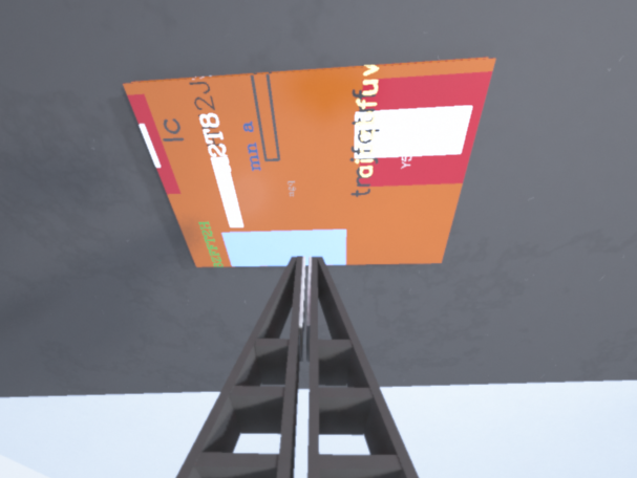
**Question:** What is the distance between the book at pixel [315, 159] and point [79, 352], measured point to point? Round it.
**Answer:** ~38 cm

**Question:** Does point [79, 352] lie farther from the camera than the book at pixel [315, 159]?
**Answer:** yes

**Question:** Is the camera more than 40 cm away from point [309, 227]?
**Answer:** no

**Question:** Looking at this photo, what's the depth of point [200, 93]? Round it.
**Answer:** Around 16 cm.

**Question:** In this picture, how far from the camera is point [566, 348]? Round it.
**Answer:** Depth: 30 cm.

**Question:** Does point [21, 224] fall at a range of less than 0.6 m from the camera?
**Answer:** yes

